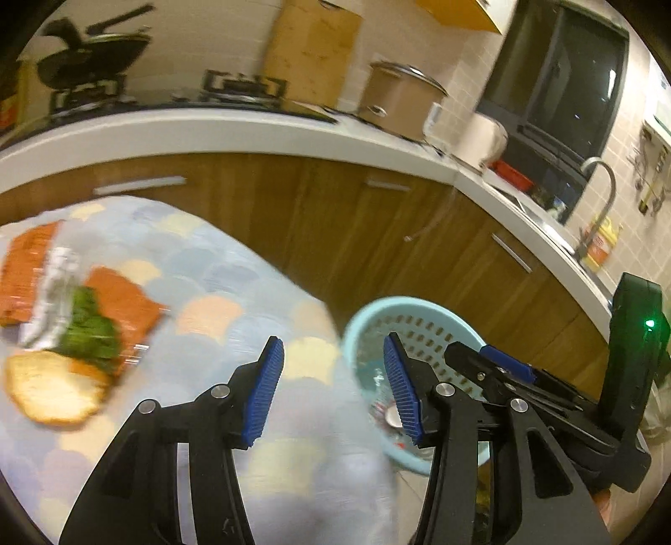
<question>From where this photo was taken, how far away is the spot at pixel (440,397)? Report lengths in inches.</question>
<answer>2.8</answer>
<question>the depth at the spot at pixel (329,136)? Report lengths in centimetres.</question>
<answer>38.5</answer>
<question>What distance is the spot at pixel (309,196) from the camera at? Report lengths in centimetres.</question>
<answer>47.5</answer>
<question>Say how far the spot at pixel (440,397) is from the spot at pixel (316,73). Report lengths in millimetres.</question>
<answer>993</answer>
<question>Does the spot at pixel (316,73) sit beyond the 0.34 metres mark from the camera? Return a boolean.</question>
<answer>true</answer>
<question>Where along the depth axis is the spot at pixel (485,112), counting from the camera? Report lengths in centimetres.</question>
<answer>97.5</answer>
